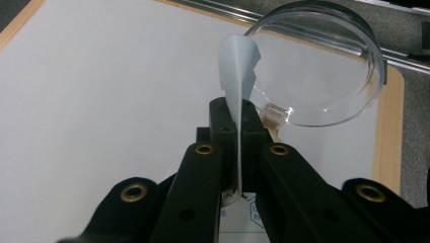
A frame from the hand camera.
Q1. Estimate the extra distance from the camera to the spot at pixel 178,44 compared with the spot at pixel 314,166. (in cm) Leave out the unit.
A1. 5.6

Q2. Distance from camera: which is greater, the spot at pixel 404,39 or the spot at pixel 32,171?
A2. spot at pixel 404,39

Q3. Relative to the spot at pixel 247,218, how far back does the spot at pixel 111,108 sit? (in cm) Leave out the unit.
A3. 4.5

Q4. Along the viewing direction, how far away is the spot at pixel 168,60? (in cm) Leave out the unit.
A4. 30.4

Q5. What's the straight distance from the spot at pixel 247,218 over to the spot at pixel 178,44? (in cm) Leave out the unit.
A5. 24.4

